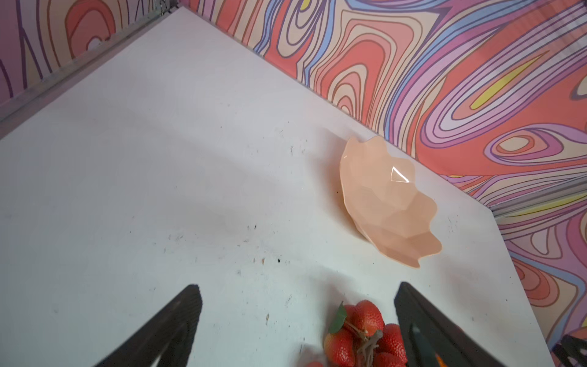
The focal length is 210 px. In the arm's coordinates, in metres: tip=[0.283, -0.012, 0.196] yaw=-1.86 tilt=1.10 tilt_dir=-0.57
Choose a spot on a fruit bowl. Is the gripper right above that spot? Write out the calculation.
Fruit bowl: at (392, 212)
Where the gripper would land: (212, 313)
Gap right in the image ≈ 0.337 m
Gap up in the image ≈ 0.175 m
Image right, in the arm's axes = (cos(yaw), sin(yaw)) = (cos(-1.86), sin(-1.86)) = (-0.285, -0.958)
Image up, in the arm's axes = (-sin(yaw), cos(yaw)) = (0.958, -0.285)
Move = gap right * image right + gap up * image up = 0.337 * (-0.285, -0.958) + 0.175 * (0.958, -0.285) = (0.072, -0.373) m
Target = tip + move = (0.283, -0.012) + (0.072, -0.373) = (0.355, -0.385) m
Distance to move = sqrt(0.072^2 + (-0.373)^2) = 0.380 m
Lined up (within 0.02 m)? 0.380 >= 0.02, so no
